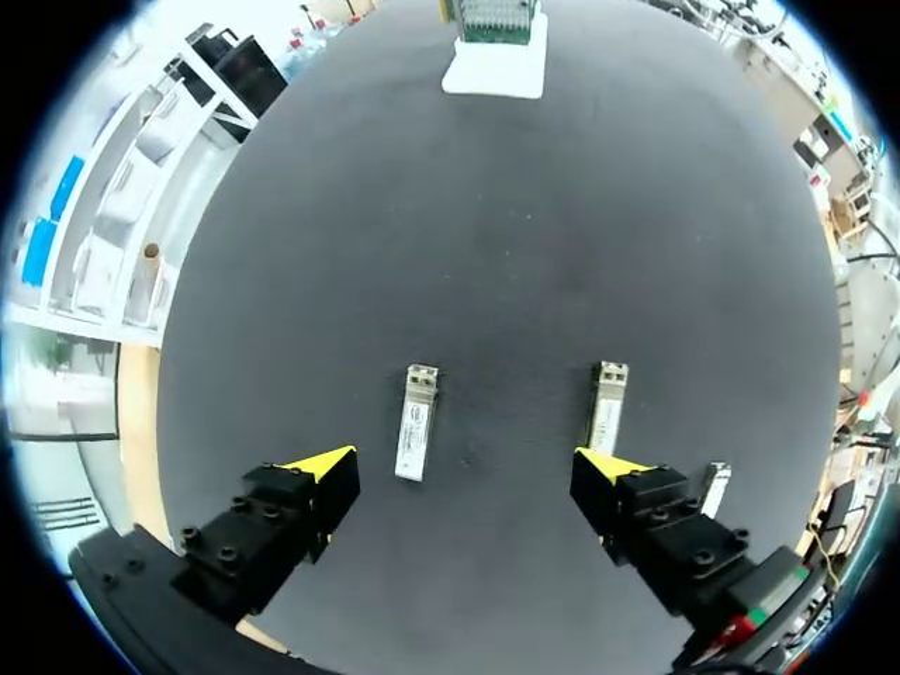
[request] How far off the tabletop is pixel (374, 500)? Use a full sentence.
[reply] Relative to the tabletop, the height of pixel (374, 500) is 0.000 meters.
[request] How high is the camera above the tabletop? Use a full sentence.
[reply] The lens's height over the tabletop is 0.140 meters.
